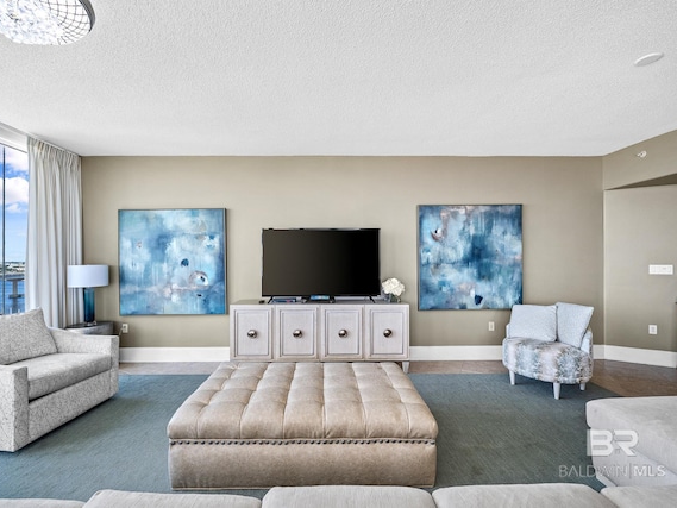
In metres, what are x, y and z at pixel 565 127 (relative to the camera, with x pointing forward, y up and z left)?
(3.65, 1.24, -2.22)

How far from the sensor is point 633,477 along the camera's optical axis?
1.84m

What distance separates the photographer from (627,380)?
391 cm

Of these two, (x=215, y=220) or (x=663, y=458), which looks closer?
(x=663, y=458)

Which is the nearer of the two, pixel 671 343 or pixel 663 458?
pixel 663 458

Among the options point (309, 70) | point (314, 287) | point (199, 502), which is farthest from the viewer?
point (314, 287)

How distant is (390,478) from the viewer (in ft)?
6.54

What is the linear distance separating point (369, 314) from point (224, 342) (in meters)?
1.88

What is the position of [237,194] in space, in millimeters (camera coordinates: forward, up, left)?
(4535, 750, 1280)

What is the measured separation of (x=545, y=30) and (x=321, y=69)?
1.32m

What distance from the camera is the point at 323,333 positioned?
13.4 feet

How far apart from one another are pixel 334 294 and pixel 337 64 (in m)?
2.60

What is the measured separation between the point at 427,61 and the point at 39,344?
382 centimetres

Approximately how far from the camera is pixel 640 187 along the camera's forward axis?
14.8 ft

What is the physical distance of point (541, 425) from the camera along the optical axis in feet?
9.27

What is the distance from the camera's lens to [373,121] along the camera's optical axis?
342 centimetres

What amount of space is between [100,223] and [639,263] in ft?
21.8

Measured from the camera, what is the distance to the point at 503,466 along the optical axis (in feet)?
7.41

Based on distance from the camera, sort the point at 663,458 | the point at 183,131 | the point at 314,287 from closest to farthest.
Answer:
the point at 663,458 < the point at 183,131 < the point at 314,287

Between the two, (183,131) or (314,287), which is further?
(314,287)

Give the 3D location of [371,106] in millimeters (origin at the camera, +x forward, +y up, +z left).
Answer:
(3064, 1238, -275)

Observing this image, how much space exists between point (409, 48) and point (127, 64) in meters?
1.82

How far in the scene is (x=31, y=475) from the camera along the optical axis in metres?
2.09
